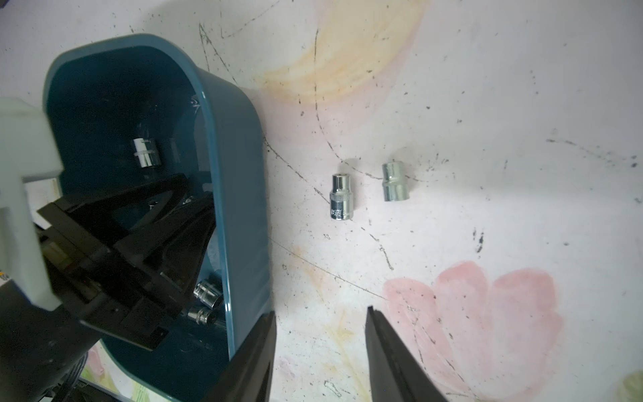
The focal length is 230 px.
[request] left/right + up/down from the tool axis to the dull socket at column 394, row 181
(Unit: centimetres) A rough figure will do. Say it as you would aloud.
[reply] Five centimetres to the right, then three centimetres up.
[request] I want to know the distance between the gripper fingertips and the bright socket at column 342, row 201. (Unit: centimetres) A rough figure will do. Say it as you would aloud.
[reply] Eight centimetres.
[request] What's the approach distance from the fingertips to the dull socket at column 394, row 181? (Unit: centimetres) A rough figure will do. Say it as you would aloud.
[reply] Seven centimetres.
